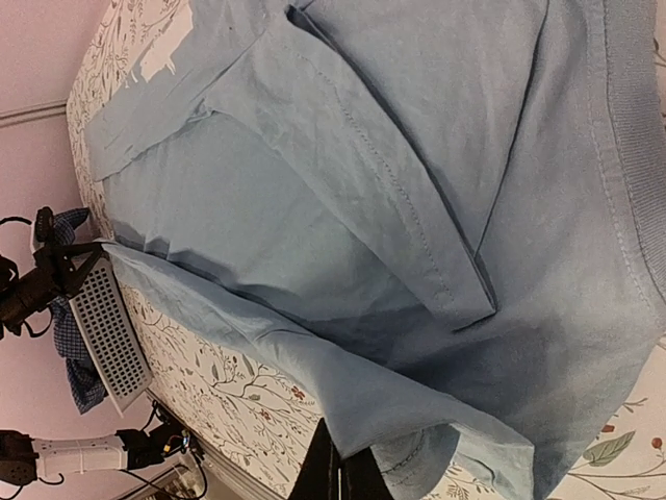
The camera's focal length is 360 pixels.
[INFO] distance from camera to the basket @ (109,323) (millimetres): 565
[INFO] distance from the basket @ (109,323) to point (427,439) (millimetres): 646
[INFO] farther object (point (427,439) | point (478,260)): point (478,260)
